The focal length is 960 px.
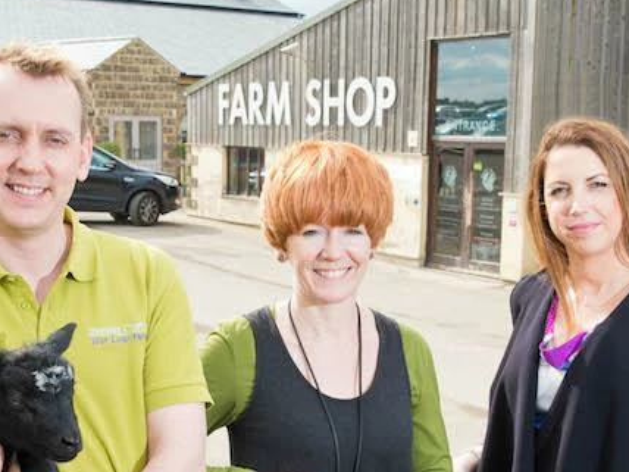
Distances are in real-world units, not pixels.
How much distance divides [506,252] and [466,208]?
1.28m

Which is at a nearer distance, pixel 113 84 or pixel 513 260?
pixel 513 260

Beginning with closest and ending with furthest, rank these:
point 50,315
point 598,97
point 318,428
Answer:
point 50,315 → point 318,428 → point 598,97

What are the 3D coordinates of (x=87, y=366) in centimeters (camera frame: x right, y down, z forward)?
(-43, 25, 179)

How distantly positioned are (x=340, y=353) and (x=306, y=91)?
1775cm

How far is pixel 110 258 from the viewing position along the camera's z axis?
1890 mm

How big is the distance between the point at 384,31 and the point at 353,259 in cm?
1601

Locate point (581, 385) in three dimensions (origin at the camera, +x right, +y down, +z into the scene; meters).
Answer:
(0.63, 0.36, 2.34)

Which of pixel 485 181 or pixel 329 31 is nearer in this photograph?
pixel 485 181

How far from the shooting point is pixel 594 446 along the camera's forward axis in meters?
2.33

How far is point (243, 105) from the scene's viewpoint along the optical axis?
2164cm

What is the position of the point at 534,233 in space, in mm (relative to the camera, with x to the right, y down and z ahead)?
(607, -9, 2712)

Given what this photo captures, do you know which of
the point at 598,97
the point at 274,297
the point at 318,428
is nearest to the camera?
the point at 318,428

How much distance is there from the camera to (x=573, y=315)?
253cm

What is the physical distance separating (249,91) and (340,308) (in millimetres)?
19472

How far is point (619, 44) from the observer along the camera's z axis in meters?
15.2

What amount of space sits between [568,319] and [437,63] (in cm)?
1484

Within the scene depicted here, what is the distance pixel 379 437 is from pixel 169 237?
55.1ft

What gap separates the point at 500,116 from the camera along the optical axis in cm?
1574

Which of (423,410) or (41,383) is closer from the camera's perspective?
(41,383)

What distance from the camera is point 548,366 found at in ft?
8.13

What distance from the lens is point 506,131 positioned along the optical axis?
613 inches

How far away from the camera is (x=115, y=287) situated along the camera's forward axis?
1861 millimetres
